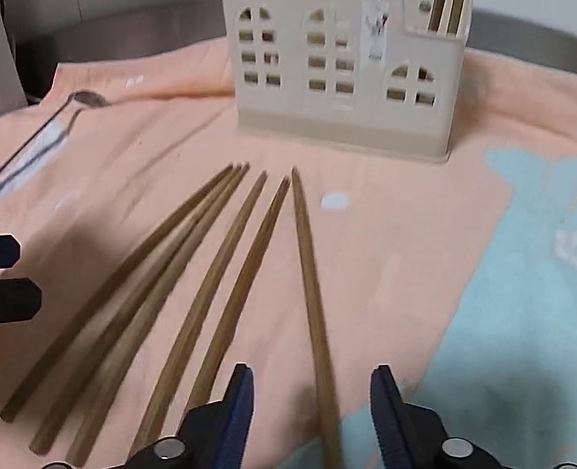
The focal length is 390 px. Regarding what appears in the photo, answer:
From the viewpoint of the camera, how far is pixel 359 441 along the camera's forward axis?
0.141 m

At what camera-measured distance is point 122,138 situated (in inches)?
14.35

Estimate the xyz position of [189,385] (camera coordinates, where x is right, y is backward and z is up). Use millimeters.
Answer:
(-46, -166, -68)

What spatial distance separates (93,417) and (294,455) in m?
0.096

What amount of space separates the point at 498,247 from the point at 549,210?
0.075 metres

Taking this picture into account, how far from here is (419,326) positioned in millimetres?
182

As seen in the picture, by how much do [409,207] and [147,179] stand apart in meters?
0.202

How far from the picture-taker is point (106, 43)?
1.508 feet

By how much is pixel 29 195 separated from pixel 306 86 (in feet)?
0.867

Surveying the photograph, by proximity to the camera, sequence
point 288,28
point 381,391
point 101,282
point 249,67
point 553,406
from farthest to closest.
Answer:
point 249,67 → point 288,28 → point 101,282 → point 553,406 → point 381,391

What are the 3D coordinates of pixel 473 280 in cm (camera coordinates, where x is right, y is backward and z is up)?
(10.4, -20.3, -2.4)

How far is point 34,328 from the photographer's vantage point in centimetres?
19.5

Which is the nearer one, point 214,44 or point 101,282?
point 101,282

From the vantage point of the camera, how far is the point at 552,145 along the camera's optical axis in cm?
32.4

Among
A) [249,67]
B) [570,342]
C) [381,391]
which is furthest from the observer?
[249,67]

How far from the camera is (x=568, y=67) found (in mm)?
295

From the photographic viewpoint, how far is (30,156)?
37.6cm

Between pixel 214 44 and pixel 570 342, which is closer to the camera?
pixel 570 342

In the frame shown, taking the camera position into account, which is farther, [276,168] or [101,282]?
[276,168]

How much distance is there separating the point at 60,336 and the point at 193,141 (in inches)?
8.38

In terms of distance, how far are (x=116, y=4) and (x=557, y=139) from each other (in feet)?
1.881

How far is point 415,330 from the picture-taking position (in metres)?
0.181

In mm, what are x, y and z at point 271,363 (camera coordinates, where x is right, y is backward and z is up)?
(-8, -173, -59)
